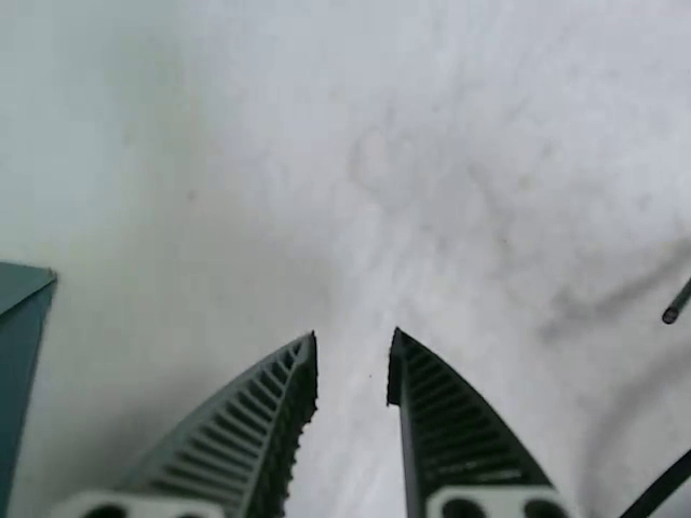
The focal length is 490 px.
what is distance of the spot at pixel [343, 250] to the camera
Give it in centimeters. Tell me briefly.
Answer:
Somewhere near 15.6 cm.
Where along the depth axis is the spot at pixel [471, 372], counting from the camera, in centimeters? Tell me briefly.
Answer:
14.9 cm or so.
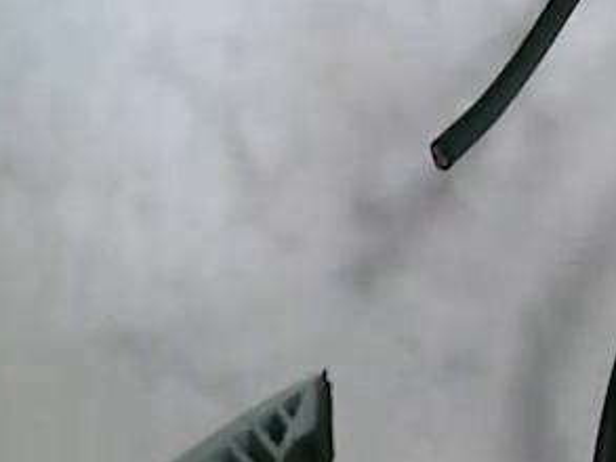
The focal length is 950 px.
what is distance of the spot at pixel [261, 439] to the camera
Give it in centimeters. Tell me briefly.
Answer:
Somewhere near 11.1 cm.
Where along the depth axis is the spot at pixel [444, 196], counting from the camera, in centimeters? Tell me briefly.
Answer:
15.6 cm or so.
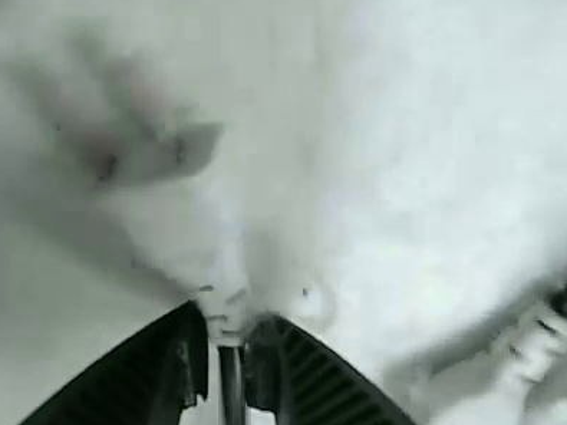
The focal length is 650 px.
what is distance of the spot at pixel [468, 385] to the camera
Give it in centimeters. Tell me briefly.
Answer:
Somewhere near 13.2 cm.
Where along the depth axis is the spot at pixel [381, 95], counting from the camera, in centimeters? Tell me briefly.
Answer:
10.6 cm or so.
